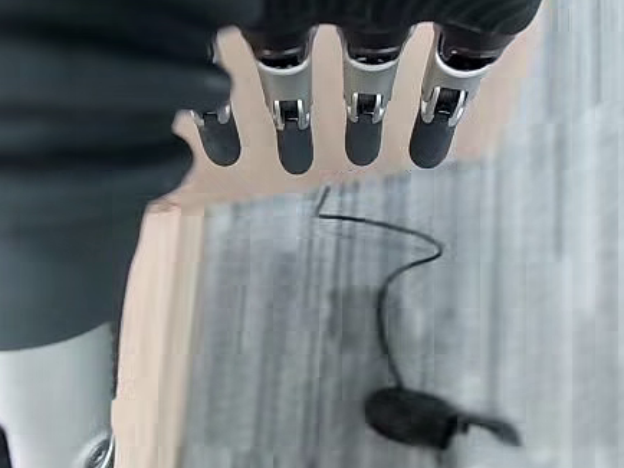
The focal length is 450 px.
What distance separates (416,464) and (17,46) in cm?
64.1

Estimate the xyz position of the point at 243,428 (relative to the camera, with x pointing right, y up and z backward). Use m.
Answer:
(-0.096, -0.275, -0.622)

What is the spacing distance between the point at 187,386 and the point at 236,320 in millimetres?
121

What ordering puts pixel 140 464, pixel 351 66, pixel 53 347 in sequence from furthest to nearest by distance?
1. pixel 140 464
2. pixel 351 66
3. pixel 53 347

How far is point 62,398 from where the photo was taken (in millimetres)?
65

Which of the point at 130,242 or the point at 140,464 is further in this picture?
the point at 140,464

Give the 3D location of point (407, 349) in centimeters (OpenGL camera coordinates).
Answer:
(12.8, -15.6, -61.6)

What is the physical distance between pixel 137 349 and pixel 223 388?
136 millimetres

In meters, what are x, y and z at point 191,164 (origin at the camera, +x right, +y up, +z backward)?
(-0.018, 0.010, -0.067)

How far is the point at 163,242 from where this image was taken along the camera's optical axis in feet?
2.051

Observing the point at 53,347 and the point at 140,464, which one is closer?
the point at 53,347

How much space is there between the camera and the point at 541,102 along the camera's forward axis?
0.665 metres

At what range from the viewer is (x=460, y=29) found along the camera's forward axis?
0.345 ft

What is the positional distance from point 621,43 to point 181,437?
0.819m

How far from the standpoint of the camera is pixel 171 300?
0.614 meters

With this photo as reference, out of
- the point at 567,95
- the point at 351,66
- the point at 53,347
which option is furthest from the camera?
the point at 567,95

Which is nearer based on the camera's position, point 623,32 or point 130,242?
point 130,242

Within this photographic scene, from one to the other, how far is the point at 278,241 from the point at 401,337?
225 millimetres

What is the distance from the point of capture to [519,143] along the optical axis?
2.159ft

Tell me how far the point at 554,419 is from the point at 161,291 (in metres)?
0.528

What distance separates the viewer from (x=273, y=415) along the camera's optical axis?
0.620 metres

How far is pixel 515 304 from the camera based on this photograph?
2.006ft

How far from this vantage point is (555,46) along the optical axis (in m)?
0.679
